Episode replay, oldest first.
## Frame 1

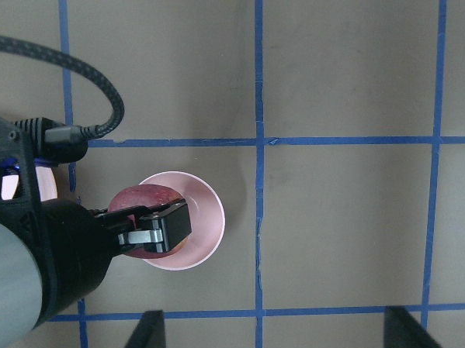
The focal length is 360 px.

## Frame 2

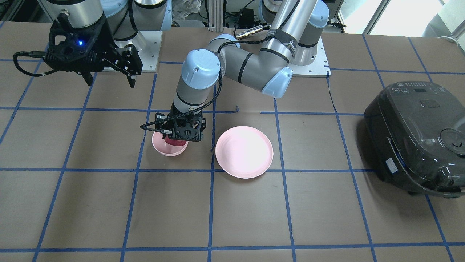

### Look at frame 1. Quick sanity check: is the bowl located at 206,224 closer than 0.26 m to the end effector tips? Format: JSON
{"estimate": false}

